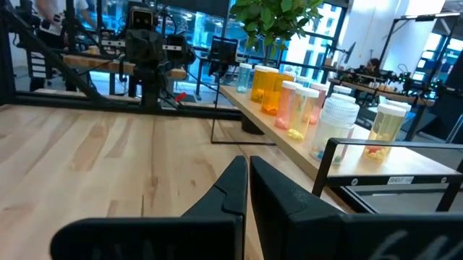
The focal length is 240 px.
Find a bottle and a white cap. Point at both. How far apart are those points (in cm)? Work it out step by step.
Bottle: at (306, 97), depth ≈ 27.4 cm
White cap: at (388, 109), depth ≈ 29.7 cm
Difference across the image ≈ 11.3 cm
Depth difference = 29.7 - 27.4 = 2.3 cm
Straight-line distance = √(difference across the image² + depth difference²) = √(11.3² + 2.3²) = 11.5 cm
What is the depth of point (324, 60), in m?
4.45
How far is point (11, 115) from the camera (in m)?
0.55
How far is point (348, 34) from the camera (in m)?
4.30
